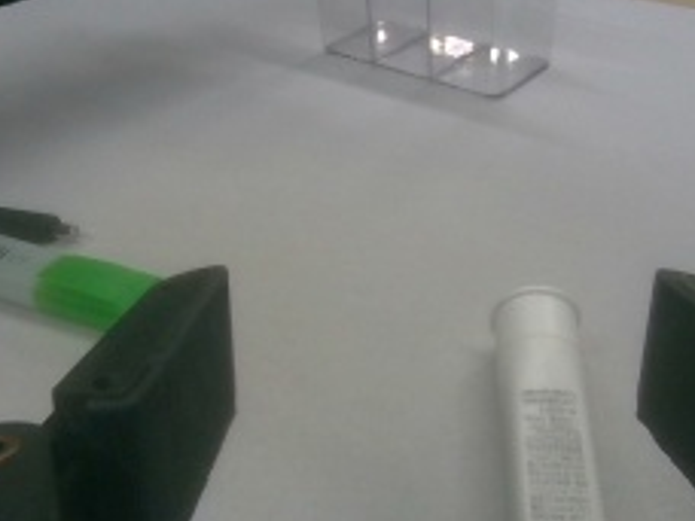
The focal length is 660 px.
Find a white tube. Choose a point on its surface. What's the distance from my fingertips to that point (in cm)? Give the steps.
Where the fingertips would meet: at (429, 316), depth: about 11.2 cm
White tube: at (550, 452), depth: about 15.6 cm
Ahead = object depth - fingertip depth = 15.6 - 11.2 = 4.4 cm
Right of the fingertips: about 3.2 cm
Down from the fingertips: about 3.5 cm
Distance = sqrt(ahead^2 + right^2 + down^2) = sqrt(4.4^2 + 3.2^2 + 3.5^2) = 6.5 cm
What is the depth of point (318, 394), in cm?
20.2
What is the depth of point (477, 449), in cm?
18.4
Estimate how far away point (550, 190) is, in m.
0.278
